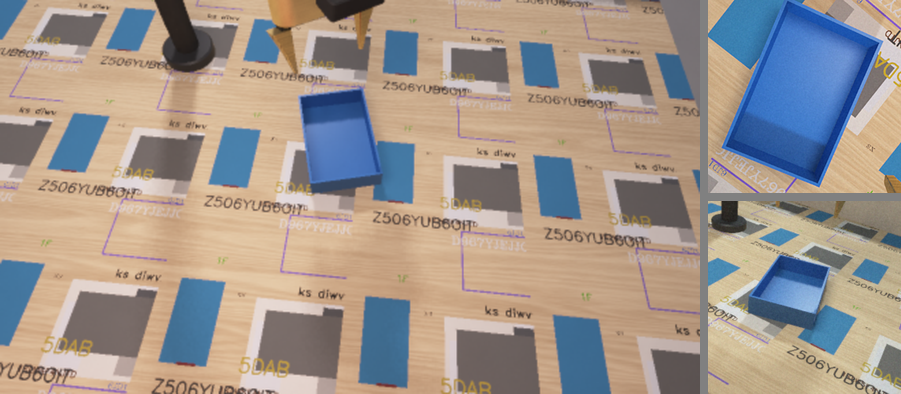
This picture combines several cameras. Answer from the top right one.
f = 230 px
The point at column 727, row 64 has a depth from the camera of ten inches.
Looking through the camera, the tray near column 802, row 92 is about ten inches away.
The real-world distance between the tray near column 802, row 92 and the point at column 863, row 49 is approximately three inches.
